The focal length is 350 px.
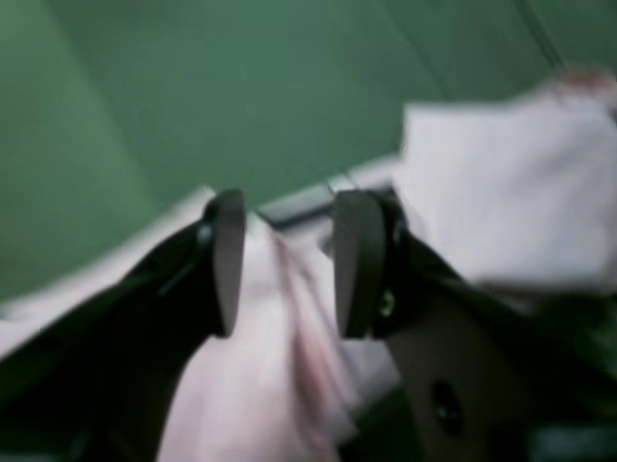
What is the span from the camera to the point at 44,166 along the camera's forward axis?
0.698 ft

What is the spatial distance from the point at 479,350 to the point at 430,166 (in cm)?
19.5

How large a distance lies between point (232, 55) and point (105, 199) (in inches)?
5.57

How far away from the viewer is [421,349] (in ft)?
0.263

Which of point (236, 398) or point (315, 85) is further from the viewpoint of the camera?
point (315, 85)

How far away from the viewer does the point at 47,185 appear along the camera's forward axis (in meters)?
0.211

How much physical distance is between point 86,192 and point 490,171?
26.3 centimetres

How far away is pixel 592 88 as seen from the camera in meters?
0.322

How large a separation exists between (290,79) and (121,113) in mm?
124

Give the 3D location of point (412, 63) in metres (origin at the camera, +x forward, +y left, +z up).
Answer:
(0.292, -0.085, 0.138)

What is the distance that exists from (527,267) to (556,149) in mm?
88

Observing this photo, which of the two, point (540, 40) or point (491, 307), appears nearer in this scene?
point (491, 307)

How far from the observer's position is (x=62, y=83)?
0.227 m

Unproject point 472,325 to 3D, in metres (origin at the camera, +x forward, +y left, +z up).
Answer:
(0.064, -0.029, -0.017)

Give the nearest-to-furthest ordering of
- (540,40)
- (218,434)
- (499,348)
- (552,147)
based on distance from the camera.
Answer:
1. (499,348)
2. (218,434)
3. (552,147)
4. (540,40)

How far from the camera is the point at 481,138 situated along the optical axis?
0.244 meters

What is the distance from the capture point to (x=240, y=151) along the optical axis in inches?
9.74

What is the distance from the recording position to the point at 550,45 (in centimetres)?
32.6

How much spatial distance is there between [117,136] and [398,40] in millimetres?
233

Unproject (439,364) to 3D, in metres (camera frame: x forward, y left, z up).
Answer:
(0.074, -0.027, -0.028)

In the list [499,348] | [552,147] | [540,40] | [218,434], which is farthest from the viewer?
[540,40]

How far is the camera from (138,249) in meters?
0.218

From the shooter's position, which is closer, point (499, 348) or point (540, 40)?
point (499, 348)
